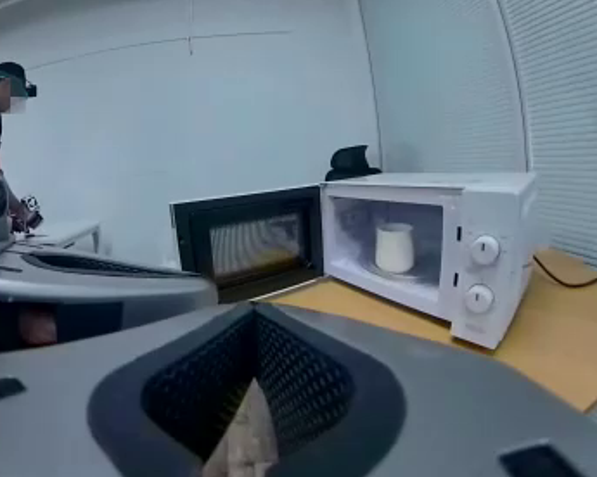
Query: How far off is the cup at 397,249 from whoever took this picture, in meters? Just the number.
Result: 0.587
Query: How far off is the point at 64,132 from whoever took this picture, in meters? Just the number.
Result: 1.582
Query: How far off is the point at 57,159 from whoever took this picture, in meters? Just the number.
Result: 1.624
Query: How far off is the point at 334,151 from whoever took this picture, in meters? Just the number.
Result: 2.095
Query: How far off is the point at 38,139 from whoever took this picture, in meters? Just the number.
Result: 1.528
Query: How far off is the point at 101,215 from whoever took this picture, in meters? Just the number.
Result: 1.830
